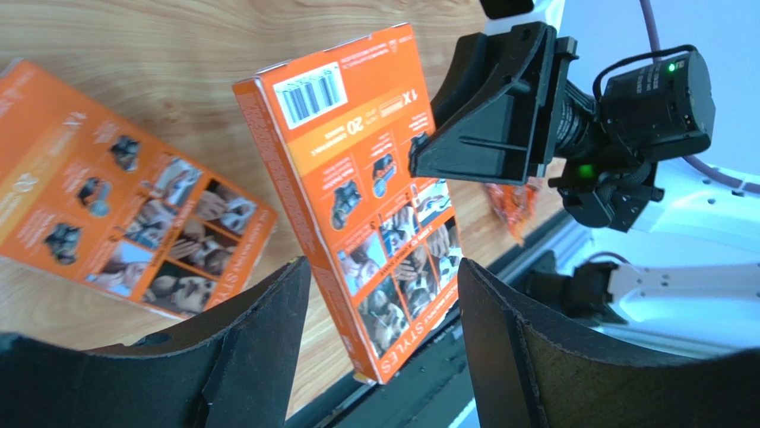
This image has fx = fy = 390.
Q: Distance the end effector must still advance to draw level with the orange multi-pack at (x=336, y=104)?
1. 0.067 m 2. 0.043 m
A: 1
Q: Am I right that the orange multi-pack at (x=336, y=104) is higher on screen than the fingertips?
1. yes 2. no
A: 1
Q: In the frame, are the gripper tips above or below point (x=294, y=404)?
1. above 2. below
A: 1
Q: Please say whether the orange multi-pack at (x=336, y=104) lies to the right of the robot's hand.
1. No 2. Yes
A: 1
